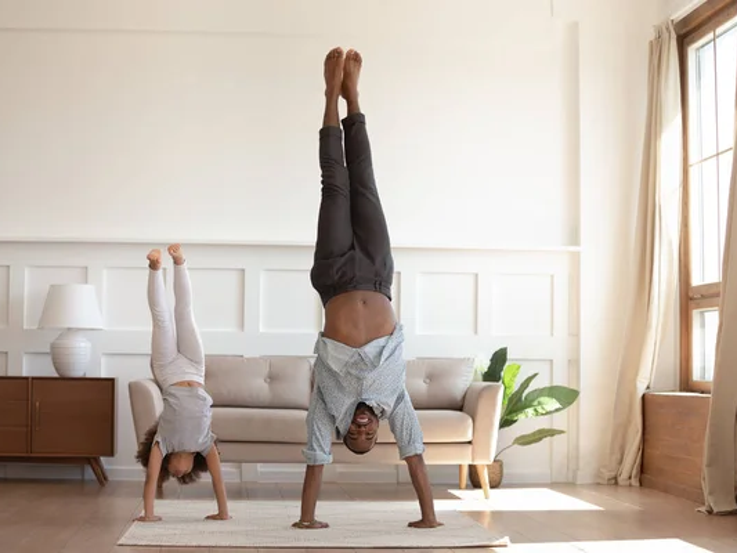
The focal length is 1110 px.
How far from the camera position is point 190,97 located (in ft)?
24.4

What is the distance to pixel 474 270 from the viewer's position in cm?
748

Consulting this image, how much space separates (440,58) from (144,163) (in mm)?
2136

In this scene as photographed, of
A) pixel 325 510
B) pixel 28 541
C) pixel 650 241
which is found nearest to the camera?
pixel 28 541

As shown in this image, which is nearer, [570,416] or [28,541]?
[28,541]

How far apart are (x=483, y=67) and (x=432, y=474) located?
9.15 ft

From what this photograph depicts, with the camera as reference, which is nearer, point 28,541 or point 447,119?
point 28,541

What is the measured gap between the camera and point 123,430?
7206 millimetres

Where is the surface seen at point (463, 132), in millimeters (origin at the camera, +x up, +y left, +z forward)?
(990, -654, 7605)

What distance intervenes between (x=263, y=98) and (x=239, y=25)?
0.52 metres

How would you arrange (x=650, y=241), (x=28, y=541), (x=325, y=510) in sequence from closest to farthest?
(x=28, y=541), (x=325, y=510), (x=650, y=241)

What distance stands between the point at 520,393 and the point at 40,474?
10.2 feet

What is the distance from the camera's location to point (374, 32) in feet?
24.8

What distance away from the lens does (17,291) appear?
7.24 meters

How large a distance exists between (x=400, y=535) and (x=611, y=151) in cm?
382

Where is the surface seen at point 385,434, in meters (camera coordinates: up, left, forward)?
(-0.89, -0.09, 6.20)

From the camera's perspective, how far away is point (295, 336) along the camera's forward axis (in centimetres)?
736

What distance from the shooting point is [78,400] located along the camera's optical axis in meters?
6.75

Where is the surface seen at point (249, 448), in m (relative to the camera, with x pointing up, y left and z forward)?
(-0.97, 0.67, 6.22)

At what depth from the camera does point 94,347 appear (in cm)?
726

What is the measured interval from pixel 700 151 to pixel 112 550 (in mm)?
4631

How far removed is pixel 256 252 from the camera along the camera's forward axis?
7.36 m
